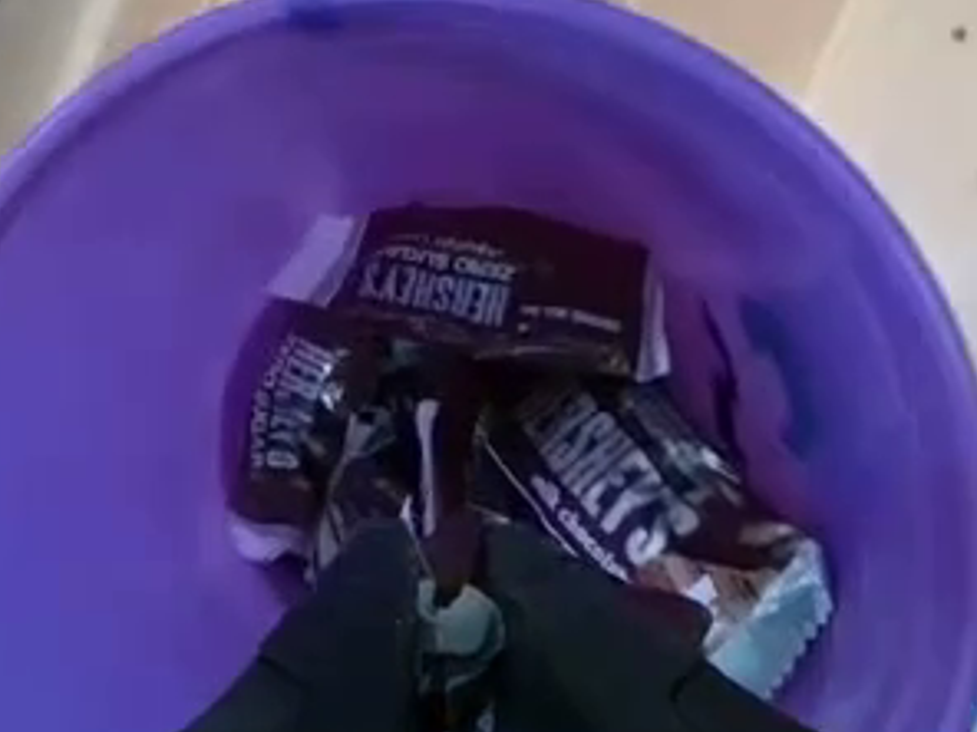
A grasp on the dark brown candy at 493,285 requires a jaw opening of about 2.9 cm.
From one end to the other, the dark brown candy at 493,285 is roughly 7.1 cm.
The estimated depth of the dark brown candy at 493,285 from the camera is 20.2 cm.
